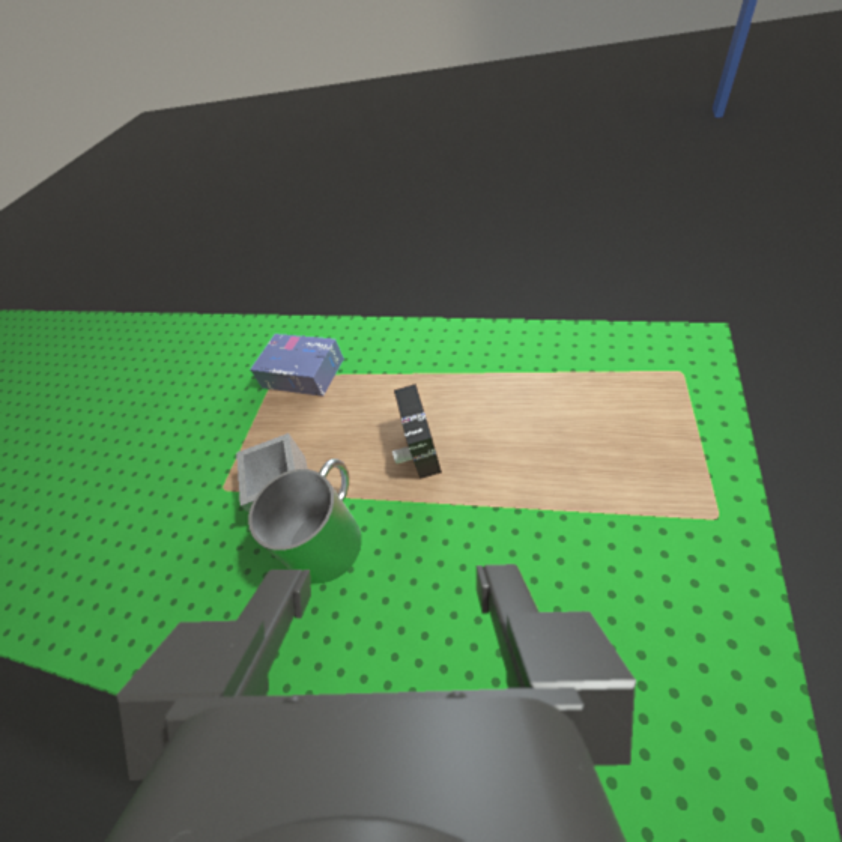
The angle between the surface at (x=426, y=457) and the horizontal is 90°.
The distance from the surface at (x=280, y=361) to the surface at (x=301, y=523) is 26 centimeters.
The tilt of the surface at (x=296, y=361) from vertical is 90°.
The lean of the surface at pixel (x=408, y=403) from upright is 90°.
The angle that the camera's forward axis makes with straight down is 39°.
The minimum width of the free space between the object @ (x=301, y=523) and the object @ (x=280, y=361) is 17 centimeters.
